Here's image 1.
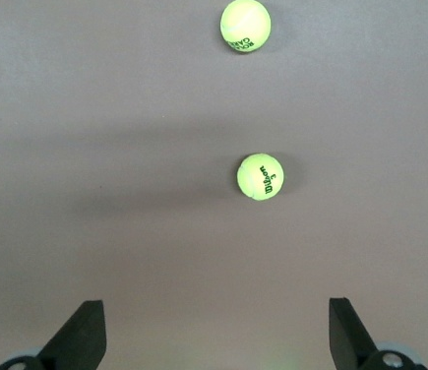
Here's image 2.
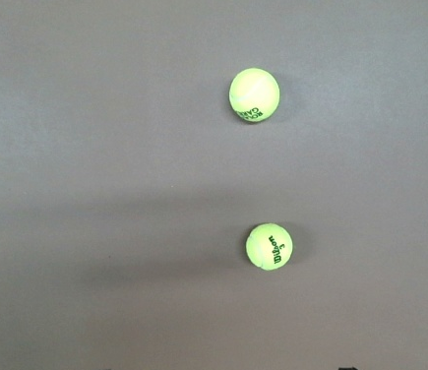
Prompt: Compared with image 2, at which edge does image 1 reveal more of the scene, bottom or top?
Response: bottom

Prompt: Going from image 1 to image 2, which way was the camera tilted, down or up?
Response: up

